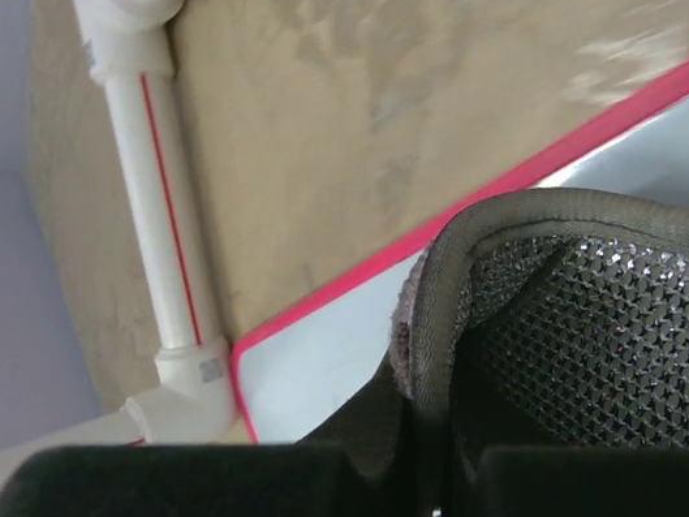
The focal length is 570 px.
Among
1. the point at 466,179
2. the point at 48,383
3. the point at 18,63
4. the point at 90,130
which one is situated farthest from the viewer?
the point at 48,383

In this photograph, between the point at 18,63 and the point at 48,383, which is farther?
the point at 48,383

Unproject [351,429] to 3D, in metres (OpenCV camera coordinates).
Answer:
(0.001, 0.025, 0.082)

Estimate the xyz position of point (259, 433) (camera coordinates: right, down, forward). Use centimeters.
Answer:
(-4.0, 8.5, 28.2)

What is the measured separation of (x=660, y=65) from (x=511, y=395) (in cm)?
7.3

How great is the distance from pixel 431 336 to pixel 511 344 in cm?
3.0

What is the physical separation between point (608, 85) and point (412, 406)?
0.07m

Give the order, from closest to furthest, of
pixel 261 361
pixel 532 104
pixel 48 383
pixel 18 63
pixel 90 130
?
pixel 532 104
pixel 261 361
pixel 90 130
pixel 18 63
pixel 48 383

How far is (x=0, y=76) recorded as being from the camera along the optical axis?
553 millimetres

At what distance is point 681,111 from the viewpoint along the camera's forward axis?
0.306ft

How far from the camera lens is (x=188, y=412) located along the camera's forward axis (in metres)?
0.27

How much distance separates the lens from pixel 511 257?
10.9cm

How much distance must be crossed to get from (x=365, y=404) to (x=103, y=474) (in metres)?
0.06

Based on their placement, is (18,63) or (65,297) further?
(65,297)

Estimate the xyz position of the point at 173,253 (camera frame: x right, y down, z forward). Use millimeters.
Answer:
(-76, -2, 272)

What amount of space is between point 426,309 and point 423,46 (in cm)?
7.7

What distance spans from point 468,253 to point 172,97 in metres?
0.21

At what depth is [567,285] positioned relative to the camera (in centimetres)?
10.8

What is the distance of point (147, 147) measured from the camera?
0.867 feet

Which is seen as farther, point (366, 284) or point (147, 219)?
point (147, 219)

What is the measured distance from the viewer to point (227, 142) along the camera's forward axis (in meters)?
0.25

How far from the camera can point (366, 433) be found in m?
0.08

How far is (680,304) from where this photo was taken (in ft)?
0.30
